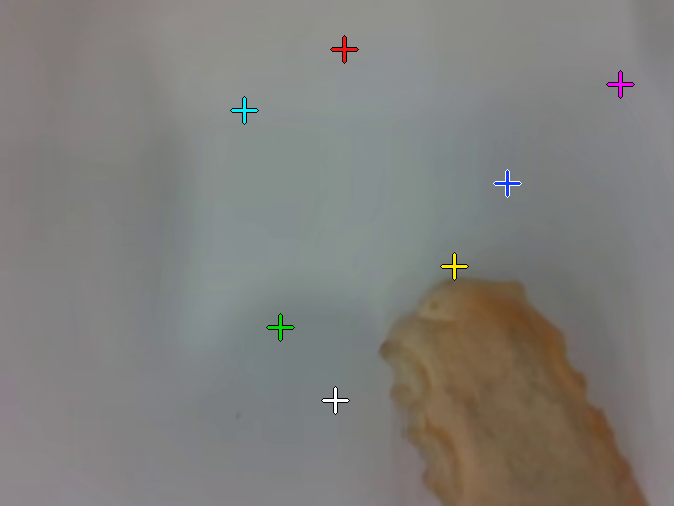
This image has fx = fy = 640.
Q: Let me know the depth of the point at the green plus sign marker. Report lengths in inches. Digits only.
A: 9.6
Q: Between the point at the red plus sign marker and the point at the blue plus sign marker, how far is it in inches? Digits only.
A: 3.6
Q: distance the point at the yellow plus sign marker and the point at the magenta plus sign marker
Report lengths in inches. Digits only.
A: 4.5
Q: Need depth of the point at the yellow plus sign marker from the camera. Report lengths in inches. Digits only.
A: 10.0
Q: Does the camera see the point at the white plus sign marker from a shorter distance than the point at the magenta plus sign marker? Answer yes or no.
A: Yes
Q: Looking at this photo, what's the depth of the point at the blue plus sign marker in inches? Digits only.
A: 10.4
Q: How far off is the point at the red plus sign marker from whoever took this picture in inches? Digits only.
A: 11.1
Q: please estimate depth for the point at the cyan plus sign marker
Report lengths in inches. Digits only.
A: 10.6
